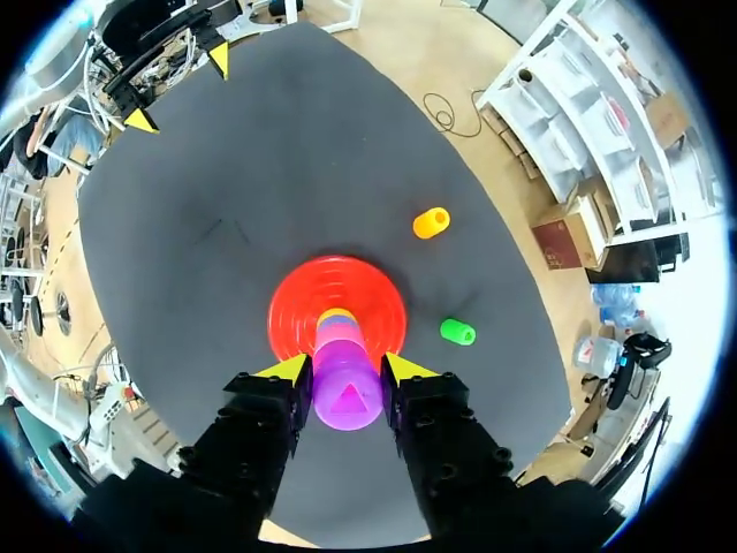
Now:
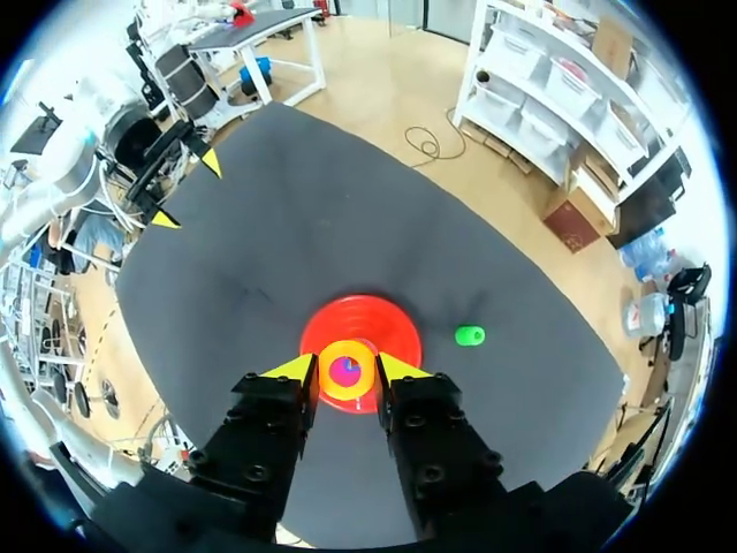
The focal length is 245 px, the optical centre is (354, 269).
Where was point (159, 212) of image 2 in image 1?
[137, 110]
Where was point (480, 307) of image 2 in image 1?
[472, 303]
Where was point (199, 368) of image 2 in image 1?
[153, 303]
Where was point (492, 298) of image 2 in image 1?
[485, 299]
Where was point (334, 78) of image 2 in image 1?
[369, 23]
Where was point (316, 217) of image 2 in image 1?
[322, 155]
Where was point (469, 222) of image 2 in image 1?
[485, 214]
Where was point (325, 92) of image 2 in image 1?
[355, 33]
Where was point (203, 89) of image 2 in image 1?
[228, 1]
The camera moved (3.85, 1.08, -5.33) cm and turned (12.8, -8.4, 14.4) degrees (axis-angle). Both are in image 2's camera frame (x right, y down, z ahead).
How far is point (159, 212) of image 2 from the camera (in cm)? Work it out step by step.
Match in image 1: (137, 110)
Lens distortion: too large to triangulate
Depth ≈ 23.4 cm
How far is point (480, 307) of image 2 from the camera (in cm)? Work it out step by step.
Match in image 1: (472, 303)
Lens distortion: too large to triangulate
Depth ≈ 33.0 cm
